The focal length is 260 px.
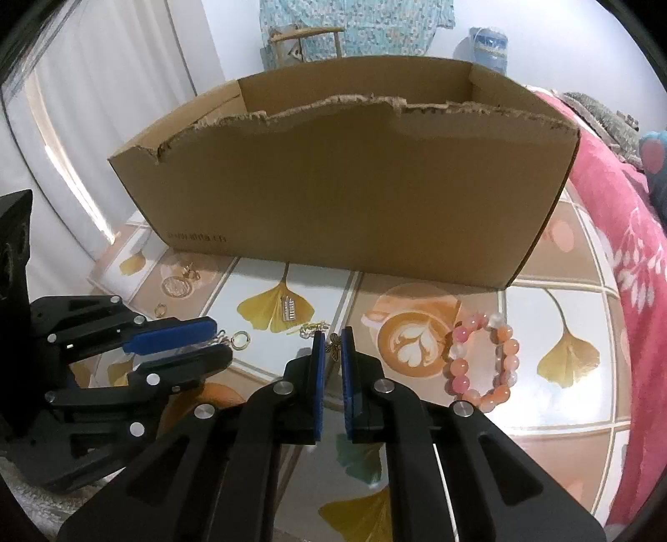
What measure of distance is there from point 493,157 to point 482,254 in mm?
60

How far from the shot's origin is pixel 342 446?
0.105 metres

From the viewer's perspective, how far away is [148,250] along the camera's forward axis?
0.750 feet

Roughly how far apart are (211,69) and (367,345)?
1.745 metres

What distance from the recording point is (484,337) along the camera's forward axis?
4.92 inches

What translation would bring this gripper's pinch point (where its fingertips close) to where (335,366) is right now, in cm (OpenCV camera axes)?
(0.2, 1.2, 0.3)

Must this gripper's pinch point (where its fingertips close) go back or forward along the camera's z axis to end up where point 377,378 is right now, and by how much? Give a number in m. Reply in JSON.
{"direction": "back", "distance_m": 0.044}

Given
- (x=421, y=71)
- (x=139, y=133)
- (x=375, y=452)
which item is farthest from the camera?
(x=421, y=71)

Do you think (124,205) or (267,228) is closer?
(267,228)

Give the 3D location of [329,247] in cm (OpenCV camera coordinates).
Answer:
(-0.1, -1.7, 15.6)

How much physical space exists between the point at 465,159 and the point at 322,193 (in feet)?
0.225

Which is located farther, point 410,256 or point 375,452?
point 410,256

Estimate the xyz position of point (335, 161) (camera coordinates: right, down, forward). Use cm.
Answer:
(0.2, -5.0, 10.4)

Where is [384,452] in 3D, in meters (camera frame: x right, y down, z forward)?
(0.026, 0.085, 0.100)

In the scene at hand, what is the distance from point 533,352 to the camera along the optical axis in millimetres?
110

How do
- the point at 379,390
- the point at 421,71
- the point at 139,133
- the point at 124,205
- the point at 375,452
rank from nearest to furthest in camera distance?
the point at 379,390, the point at 375,452, the point at 139,133, the point at 421,71, the point at 124,205

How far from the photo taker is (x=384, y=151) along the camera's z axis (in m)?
0.094

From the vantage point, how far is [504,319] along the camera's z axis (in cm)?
12.8

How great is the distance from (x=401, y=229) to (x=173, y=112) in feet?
0.791

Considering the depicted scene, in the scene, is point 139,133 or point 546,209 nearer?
point 546,209

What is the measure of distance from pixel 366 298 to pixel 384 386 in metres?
0.080

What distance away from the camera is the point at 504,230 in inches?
4.16

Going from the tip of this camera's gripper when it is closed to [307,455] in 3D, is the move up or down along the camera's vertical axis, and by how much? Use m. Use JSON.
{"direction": "down", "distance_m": 0.052}

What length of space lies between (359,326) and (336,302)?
22 mm

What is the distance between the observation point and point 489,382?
11.0 cm

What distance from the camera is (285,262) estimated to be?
0.602 feet

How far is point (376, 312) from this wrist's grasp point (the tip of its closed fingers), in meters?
0.036
